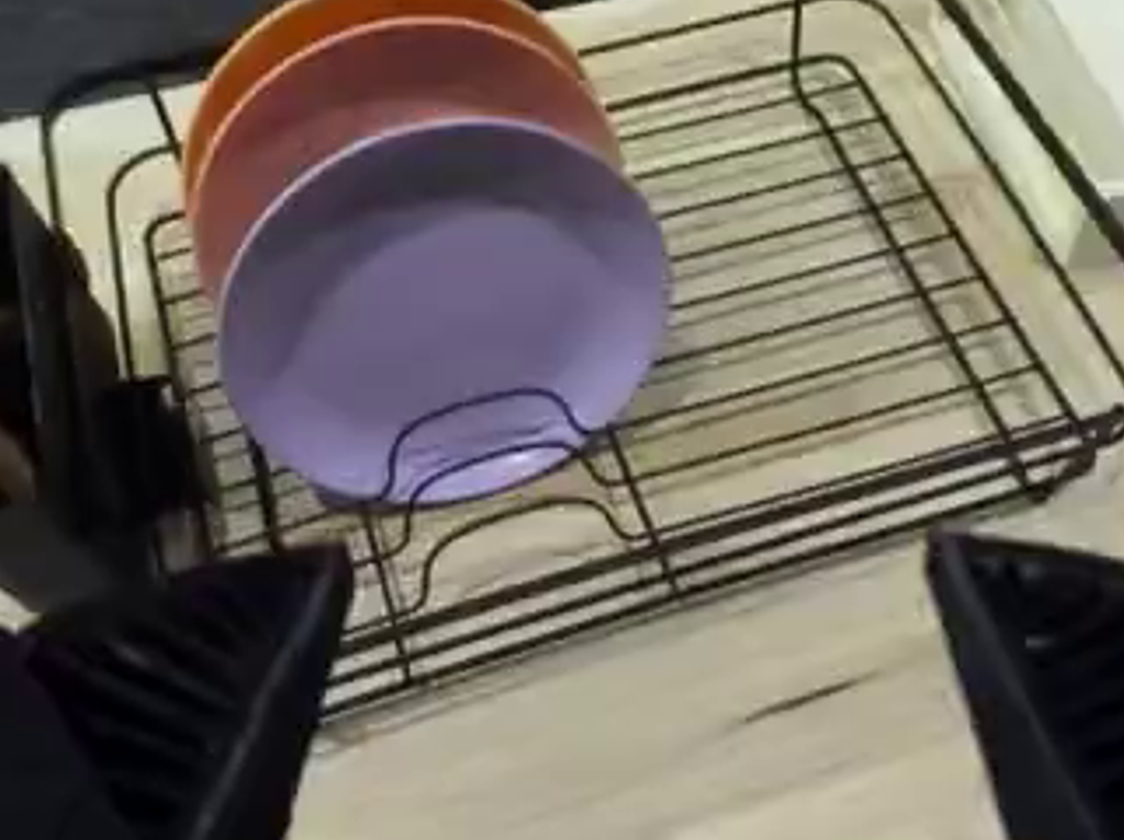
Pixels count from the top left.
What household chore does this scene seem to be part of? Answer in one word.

Dishwashing

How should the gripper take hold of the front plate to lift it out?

Gently by its rim, lifting straight up

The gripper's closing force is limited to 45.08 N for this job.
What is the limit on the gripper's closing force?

The closing force is limited to 45.08 N.

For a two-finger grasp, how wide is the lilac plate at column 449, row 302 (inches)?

6.9 inches.

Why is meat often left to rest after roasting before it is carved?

So it keeps more of its juices

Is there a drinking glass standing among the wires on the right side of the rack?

No, that side is empty.

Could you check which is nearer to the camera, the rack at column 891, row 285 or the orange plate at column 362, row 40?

The orange plate.

